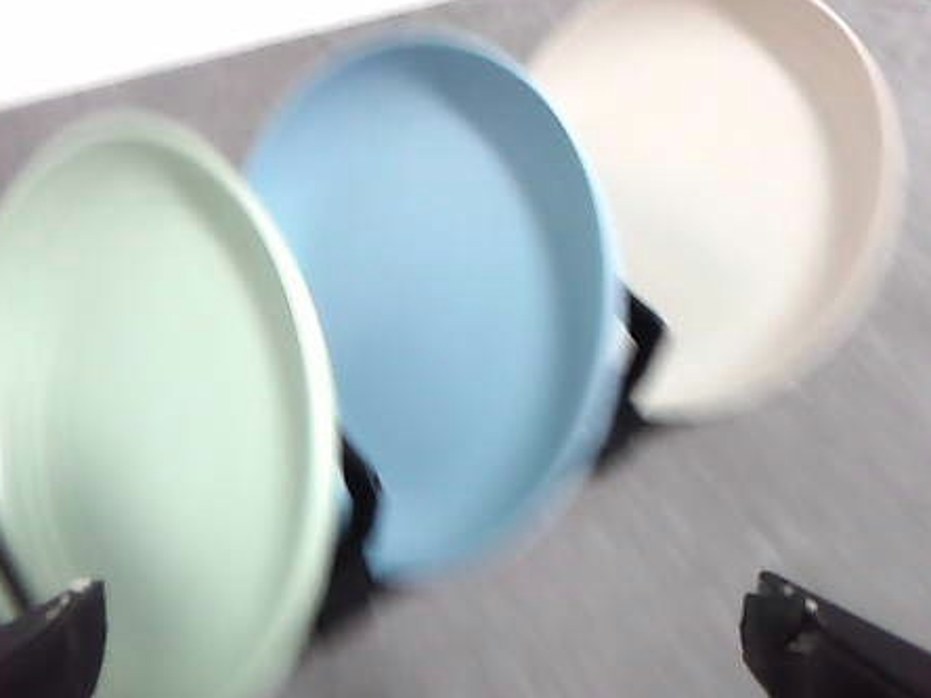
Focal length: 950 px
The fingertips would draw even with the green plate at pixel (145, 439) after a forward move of 21.8 cm.
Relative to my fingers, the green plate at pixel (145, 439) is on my left.
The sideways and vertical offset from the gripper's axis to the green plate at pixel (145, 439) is 10.7 cm to the left and 6.2 cm down.
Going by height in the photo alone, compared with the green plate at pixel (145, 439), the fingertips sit lower.
